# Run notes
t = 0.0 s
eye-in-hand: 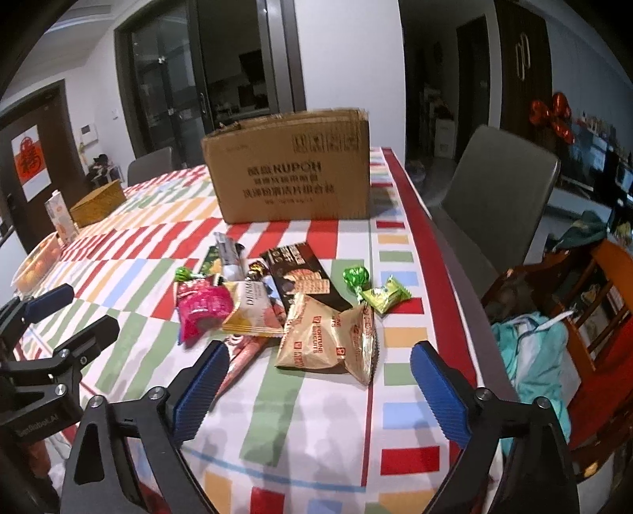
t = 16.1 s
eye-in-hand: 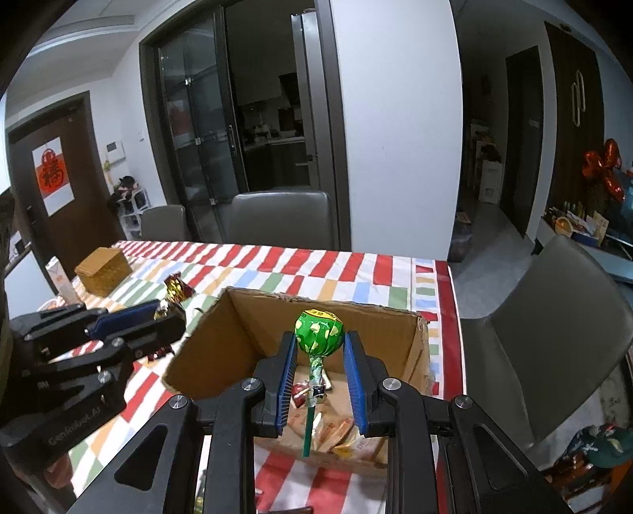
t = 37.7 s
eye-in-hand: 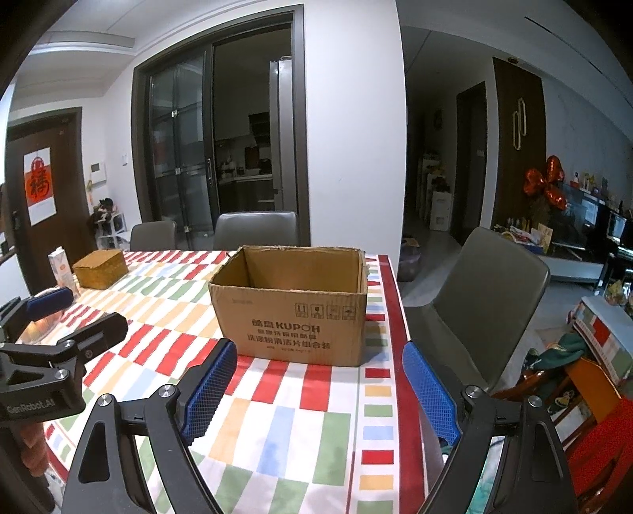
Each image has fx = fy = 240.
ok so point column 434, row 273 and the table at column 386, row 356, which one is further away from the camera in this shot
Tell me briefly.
Point column 434, row 273 lies farther out.

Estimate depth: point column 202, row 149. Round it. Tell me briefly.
Somewhere near 1.52 m.

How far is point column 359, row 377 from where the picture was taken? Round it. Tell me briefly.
Maybe 0.36 m.

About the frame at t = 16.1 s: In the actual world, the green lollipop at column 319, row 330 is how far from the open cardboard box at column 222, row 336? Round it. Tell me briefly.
The distance is about 0.21 m.

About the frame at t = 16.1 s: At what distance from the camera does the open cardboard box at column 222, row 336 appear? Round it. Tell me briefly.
It's 0.28 m away.

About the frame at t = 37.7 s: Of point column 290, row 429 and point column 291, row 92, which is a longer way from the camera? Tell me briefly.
Point column 291, row 92 is the more distant one.

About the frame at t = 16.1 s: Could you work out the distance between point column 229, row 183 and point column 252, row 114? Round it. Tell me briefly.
roughly 2.50 m

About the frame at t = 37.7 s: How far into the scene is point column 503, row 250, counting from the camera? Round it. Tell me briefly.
Its depth is about 0.56 m.

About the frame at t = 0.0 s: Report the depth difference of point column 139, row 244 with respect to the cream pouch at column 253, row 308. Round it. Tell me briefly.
Point column 139, row 244 is farther by 0.19 m.

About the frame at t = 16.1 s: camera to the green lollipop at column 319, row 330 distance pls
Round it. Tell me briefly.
It's roughly 0.11 m from the lens.

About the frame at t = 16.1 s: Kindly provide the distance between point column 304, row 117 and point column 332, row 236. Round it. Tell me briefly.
Roughly 1.07 m in a straight line.

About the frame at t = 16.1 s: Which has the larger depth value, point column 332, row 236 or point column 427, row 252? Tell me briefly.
Point column 427, row 252 is more distant.

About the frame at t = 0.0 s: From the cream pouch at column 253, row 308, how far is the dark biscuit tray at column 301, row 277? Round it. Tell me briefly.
It comes to 0.07 m.

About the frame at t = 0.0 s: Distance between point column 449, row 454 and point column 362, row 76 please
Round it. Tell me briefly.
Roughly 1.56 m.

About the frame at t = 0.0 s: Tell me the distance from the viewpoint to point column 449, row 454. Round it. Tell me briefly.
It's about 0.11 m away.

